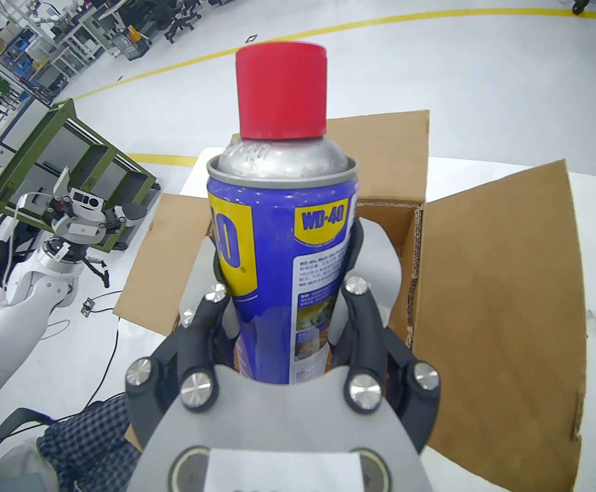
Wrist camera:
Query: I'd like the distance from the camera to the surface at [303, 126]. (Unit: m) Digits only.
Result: 0.077
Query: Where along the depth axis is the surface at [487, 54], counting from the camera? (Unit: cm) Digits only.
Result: 122.9
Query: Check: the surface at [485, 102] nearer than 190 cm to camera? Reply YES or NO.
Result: YES
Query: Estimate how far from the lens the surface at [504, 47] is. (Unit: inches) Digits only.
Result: 47.1
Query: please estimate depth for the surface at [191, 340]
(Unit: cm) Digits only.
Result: 7.0
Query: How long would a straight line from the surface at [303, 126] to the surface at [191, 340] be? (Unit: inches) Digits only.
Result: 3.2
